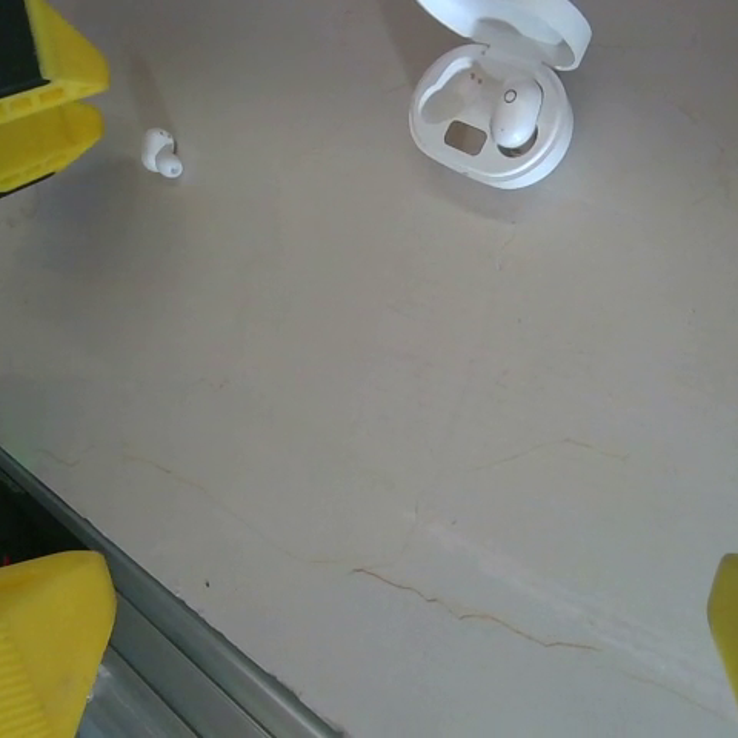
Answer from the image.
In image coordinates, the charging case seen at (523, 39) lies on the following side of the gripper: right.
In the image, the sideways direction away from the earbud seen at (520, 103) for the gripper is left.
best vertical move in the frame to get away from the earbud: down
